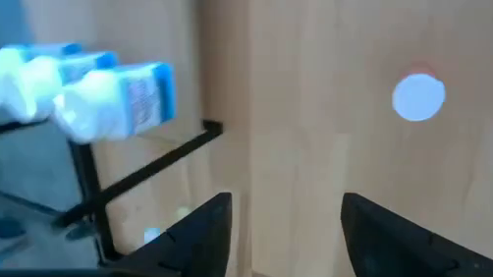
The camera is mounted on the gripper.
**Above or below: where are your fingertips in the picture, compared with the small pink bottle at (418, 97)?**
below

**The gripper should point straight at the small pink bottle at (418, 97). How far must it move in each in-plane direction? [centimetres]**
right by 8.1 cm, then up by 2.5 cm

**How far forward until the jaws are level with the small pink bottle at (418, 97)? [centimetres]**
8.2 cm

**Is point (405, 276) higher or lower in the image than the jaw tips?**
lower

